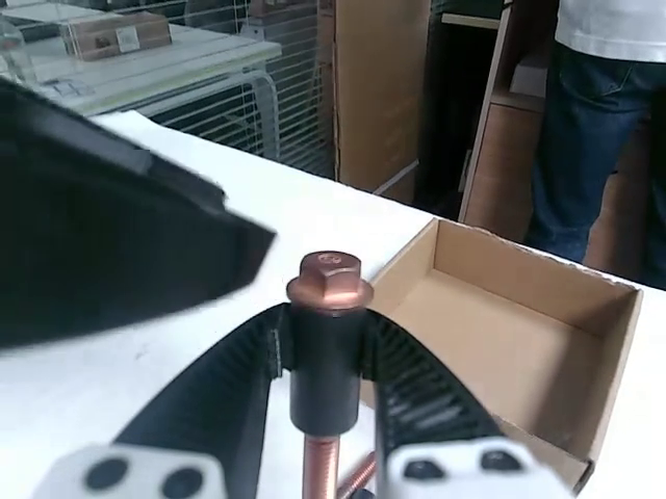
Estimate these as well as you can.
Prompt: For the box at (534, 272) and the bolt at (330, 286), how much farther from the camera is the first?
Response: 24.8cm

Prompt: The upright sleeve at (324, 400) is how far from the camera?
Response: 12.9cm

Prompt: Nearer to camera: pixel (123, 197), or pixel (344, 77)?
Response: pixel (123, 197)

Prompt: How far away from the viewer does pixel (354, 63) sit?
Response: 120.3cm

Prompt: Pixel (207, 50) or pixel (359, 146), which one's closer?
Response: pixel (207, 50)

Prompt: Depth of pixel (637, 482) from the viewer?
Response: 26.7cm

